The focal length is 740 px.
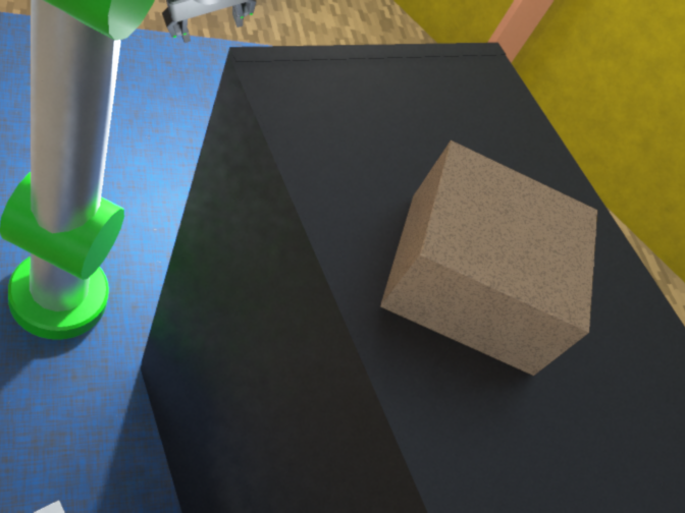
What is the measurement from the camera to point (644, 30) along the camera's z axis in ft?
8.459

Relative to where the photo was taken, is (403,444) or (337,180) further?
(337,180)

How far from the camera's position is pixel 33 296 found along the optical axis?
1.015 m

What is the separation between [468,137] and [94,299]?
641 millimetres

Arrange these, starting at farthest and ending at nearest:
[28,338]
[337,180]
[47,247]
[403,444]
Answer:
[28,338], [47,247], [337,180], [403,444]

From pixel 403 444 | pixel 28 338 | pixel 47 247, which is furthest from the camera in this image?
pixel 28 338

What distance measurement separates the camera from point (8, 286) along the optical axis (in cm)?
101.9

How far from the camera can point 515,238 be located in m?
0.489

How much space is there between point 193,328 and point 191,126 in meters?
0.639

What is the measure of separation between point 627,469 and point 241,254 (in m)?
0.343

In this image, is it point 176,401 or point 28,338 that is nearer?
point 176,401

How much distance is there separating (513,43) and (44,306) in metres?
2.137

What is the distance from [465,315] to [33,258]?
662 millimetres

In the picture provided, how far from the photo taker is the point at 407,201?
0.570 meters

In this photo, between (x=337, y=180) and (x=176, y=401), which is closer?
(x=337, y=180)

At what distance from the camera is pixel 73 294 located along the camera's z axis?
99.9cm

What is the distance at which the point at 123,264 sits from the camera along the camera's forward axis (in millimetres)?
1136

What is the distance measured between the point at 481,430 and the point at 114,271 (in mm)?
786

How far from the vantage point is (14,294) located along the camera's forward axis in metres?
1.012

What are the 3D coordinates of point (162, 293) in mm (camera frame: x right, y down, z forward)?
(-216, 45, 883)

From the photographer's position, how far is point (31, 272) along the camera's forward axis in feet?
3.211

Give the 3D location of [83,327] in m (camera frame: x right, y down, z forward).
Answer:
(-0.364, 0.100, 1.030)

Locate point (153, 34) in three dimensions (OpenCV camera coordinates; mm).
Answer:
(-370, -436, 1437)
